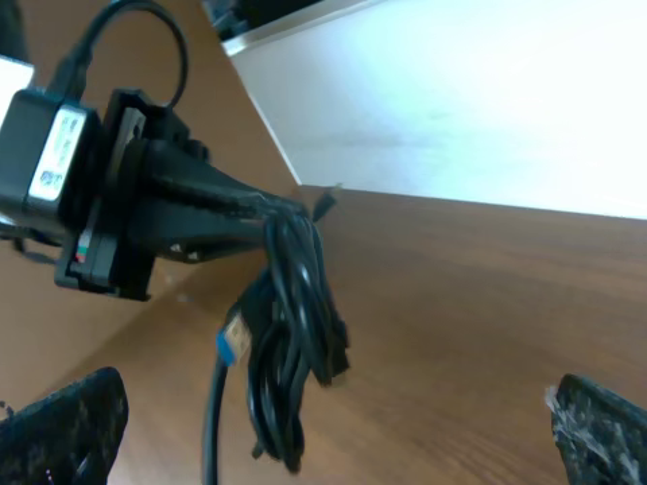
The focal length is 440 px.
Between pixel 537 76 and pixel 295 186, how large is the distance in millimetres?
733

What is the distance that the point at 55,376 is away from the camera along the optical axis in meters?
0.885

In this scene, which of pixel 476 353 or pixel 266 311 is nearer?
pixel 266 311

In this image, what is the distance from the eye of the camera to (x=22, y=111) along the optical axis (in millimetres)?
148

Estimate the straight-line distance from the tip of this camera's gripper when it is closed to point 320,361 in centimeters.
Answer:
8.7

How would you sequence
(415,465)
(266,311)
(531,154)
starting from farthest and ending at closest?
(531,154) → (415,465) → (266,311)

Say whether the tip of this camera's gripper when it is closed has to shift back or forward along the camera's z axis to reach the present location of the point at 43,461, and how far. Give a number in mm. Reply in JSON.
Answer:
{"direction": "back", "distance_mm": 23}

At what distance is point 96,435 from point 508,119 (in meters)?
0.663

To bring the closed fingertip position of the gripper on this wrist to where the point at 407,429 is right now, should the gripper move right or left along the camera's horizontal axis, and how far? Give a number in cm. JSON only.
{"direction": "right", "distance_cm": 9.1}

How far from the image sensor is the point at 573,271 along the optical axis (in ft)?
1.833

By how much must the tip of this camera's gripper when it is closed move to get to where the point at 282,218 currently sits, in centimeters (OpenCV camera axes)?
(-2.3, -4.5, 10.9)

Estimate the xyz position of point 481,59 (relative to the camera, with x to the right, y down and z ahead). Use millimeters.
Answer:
(222, -255, 599)

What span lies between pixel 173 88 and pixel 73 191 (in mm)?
902

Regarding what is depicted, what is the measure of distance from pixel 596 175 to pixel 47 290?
0.967m

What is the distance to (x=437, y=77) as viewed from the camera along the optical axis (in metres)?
0.670

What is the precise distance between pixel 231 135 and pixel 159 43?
243mm

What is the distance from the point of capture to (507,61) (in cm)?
57.4

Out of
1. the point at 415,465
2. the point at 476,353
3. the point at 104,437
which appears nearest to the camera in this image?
the point at 104,437

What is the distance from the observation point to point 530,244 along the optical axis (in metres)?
0.633

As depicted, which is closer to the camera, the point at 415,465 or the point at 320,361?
the point at 320,361

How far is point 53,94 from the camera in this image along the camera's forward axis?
15.3cm

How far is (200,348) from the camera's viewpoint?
78.1cm

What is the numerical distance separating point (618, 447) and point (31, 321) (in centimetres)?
99.3

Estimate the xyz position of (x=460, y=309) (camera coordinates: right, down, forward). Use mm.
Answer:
(188, 92, 594)

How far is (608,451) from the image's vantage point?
7.6 cm

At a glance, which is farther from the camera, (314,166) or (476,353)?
(314,166)

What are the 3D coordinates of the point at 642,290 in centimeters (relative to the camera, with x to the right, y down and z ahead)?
(37.2, 5.6, 49.1)
